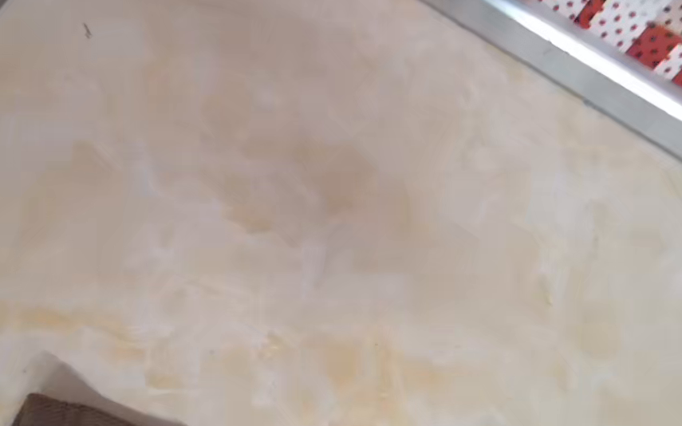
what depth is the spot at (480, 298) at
~237 millimetres
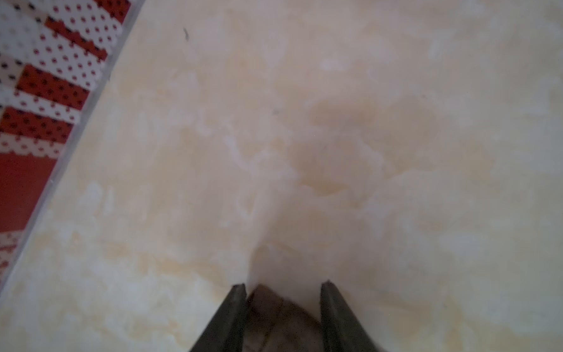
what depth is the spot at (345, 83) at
~102 millimetres
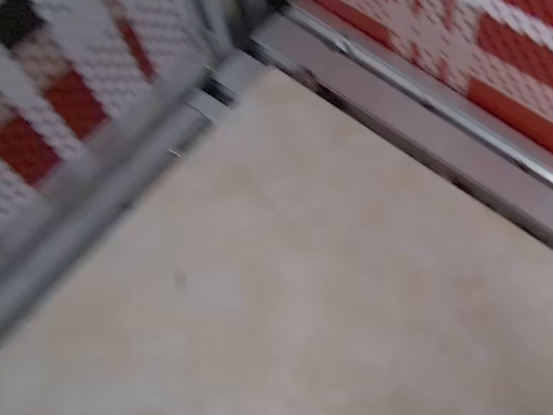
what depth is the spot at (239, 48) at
~347 millimetres
